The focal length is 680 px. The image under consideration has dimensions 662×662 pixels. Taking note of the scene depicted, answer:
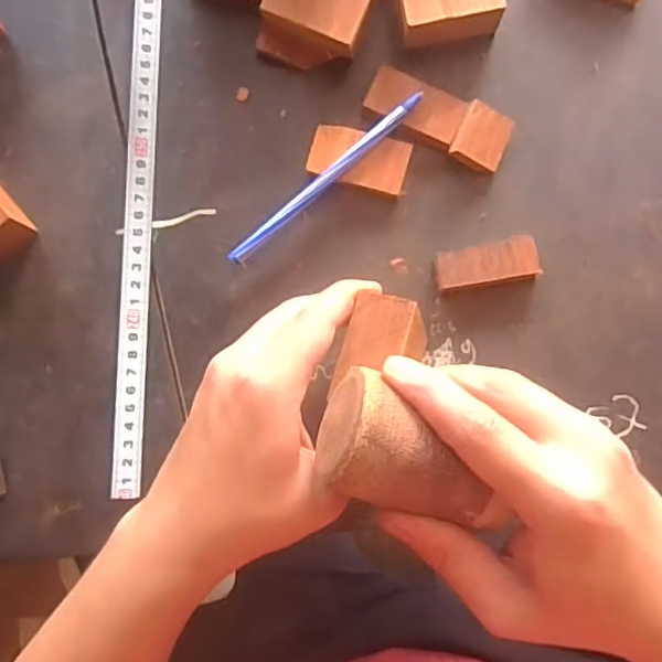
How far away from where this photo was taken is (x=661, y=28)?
0.388 meters

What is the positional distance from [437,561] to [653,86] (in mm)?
293

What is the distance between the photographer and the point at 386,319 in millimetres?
315

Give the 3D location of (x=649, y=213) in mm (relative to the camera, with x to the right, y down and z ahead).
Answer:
(177, -65, 379)

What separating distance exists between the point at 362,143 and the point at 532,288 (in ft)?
0.407

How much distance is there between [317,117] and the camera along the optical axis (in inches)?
15.45

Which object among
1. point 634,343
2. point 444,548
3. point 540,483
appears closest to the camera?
point 540,483

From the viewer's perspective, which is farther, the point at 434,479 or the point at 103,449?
the point at 103,449

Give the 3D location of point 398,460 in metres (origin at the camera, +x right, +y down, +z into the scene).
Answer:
(0.025, 0.048, 0.254)

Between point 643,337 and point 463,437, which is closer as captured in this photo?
point 463,437

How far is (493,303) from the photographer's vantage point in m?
0.381

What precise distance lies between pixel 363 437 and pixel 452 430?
0.033 m

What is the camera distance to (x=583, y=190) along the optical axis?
1.253 feet

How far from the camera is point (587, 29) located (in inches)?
15.42

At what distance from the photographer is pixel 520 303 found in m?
0.380

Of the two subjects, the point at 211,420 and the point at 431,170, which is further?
the point at 431,170

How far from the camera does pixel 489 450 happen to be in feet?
0.811

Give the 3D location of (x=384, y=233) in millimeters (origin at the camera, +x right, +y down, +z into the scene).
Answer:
(30, -55, 387)

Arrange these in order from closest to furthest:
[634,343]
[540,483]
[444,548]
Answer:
[540,483], [444,548], [634,343]

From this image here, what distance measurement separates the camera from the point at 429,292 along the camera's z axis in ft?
1.255

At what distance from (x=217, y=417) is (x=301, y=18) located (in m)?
0.224

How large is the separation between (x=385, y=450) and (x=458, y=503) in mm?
38

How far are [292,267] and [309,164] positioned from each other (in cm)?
5.8
